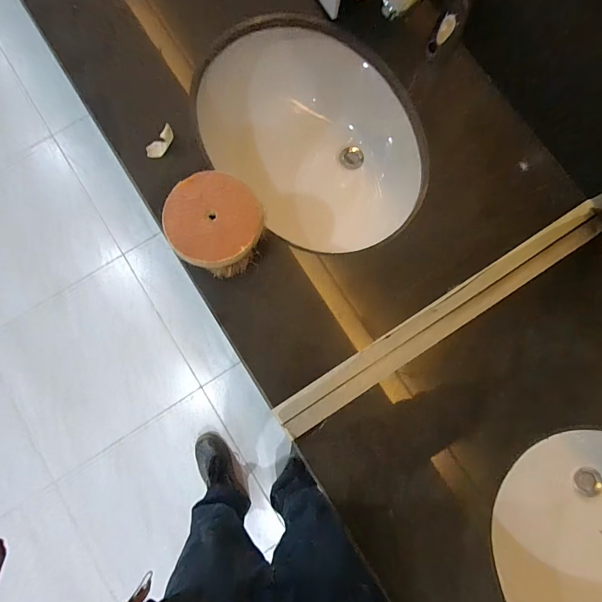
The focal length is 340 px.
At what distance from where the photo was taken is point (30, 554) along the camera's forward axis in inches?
40.40

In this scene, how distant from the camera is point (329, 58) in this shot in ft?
2.17

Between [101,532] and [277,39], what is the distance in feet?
4.96

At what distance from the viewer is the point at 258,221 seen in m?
0.48

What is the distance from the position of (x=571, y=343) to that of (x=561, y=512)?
1.353 feet

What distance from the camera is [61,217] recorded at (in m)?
1.41

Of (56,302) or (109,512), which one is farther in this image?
(56,302)

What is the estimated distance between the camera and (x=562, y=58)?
1.585 feet

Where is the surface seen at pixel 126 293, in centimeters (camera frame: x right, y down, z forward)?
(-70.7, -2.9, 138.7)

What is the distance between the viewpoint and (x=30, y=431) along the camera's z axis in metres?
1.30

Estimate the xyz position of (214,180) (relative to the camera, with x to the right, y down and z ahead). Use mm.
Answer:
(-120, -167, 476)

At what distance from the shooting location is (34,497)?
1171 millimetres

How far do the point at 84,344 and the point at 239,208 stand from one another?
50.92 inches

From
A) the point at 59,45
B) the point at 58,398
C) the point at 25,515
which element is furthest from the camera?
the point at 58,398

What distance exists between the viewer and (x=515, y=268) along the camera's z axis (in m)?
0.53

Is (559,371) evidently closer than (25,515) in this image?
Yes

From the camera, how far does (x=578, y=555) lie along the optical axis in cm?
65.8

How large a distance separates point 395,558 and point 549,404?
1.047 ft

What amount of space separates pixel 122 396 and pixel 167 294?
453 mm

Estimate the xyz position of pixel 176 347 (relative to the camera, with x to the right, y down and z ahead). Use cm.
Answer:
(-49.4, 18.4, 135.5)

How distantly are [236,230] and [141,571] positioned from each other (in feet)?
4.18

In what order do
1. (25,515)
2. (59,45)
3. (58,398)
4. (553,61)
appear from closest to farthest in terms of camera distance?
(553,61) < (59,45) < (25,515) < (58,398)

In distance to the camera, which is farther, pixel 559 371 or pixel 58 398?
pixel 58 398
